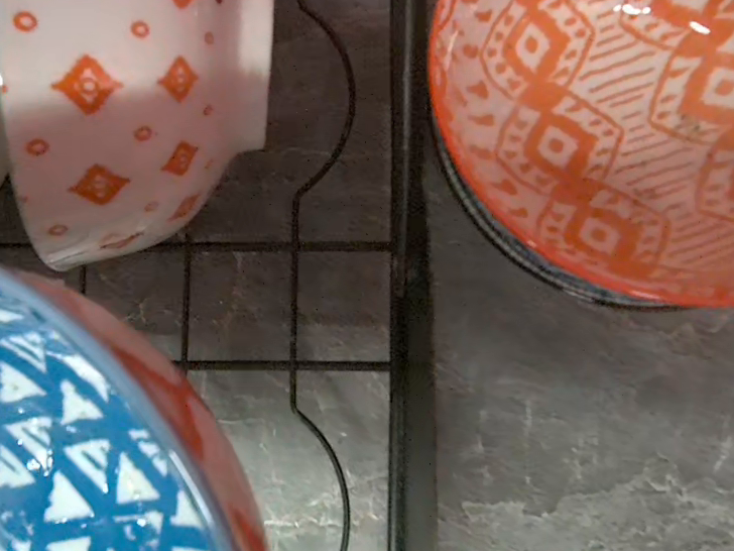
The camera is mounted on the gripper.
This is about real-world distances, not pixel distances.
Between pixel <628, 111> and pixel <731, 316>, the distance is 7.7 cm.
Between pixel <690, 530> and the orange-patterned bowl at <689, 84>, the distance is 13.4 cm.
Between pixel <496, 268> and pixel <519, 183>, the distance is 4.0 cm.
